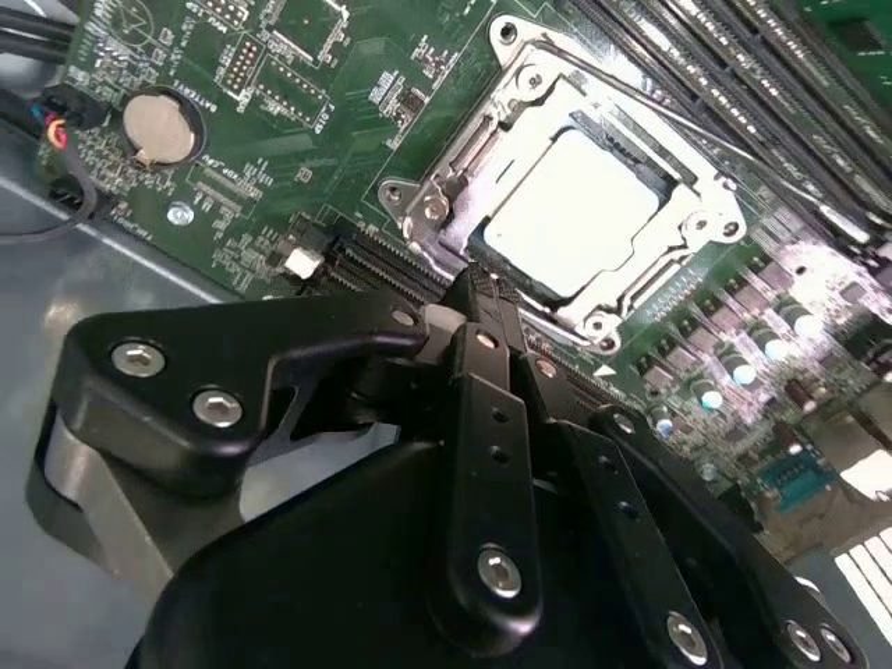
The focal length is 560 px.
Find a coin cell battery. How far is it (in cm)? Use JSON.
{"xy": [158, 126], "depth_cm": 15.8}
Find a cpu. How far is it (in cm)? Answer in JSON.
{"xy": [572, 212], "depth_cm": 16.8}
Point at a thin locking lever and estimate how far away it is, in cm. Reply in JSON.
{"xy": [665, 110], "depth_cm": 15.8}
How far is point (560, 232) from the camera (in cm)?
17.1
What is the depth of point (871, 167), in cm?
16.4
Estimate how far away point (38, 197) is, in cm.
16.9
